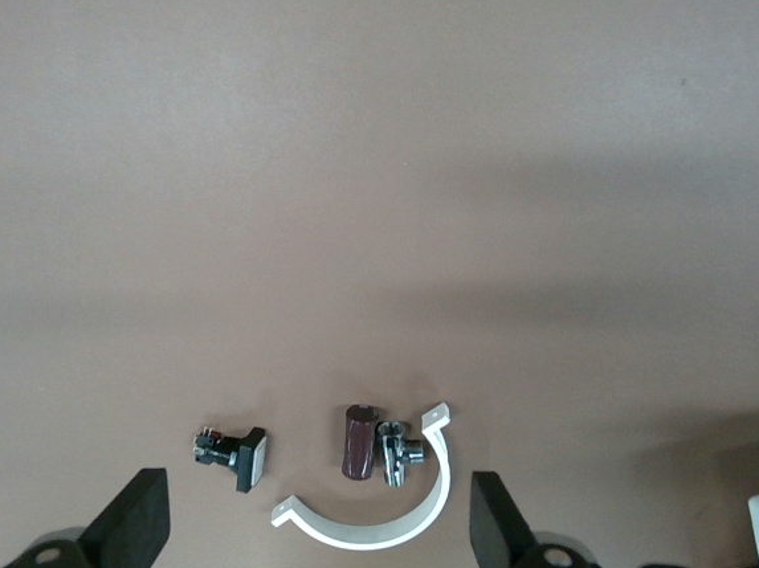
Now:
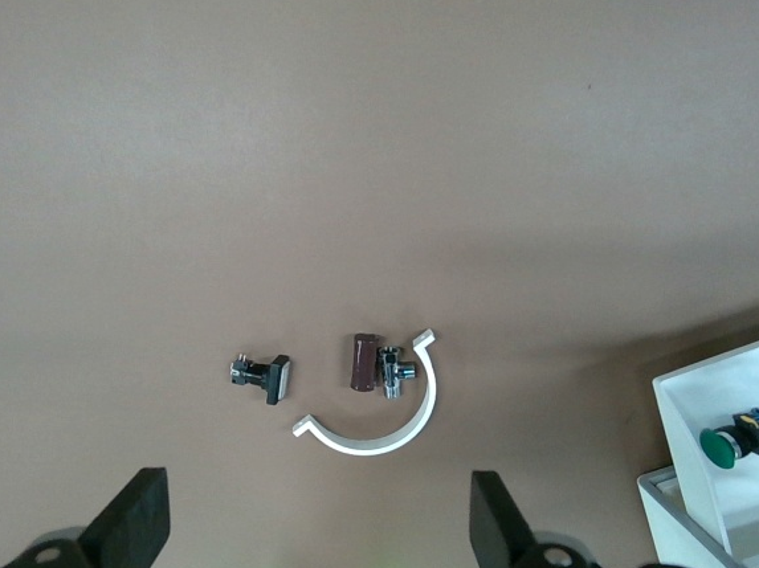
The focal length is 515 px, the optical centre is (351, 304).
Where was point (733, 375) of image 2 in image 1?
out of view
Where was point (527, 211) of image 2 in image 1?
[582, 254]
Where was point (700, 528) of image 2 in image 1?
out of view
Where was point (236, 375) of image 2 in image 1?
[200, 453]
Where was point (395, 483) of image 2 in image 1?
out of view
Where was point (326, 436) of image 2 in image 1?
[312, 525]
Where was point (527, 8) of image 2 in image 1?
out of view
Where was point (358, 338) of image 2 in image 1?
[351, 415]
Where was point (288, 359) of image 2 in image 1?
[264, 433]
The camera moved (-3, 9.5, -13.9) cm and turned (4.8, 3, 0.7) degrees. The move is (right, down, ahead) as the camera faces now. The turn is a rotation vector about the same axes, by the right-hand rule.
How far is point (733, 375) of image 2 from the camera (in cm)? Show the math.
Match in image 1: out of view, so can't triangulate
Estimated depth ~ 51.7 cm
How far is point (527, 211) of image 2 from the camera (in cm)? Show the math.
Match in image 1: (582, 254)
Lens distortion: small
Without the rotation = (582, 254) rotated by (-4.8, -3, -0.7) degrees = (549, 295)
Shift in y = 295 - 211 = 84 px
Pixels from centre = 295 - 304 = -9 px
Depth = (focal length * move down - pixels from centre * move ahead) / shift = (515 * 9.5 - (-9) * (-13.9)) / 84 = (4892.5 - 125.1) / 84 = 4767.4 / 84 = 56.8 cm
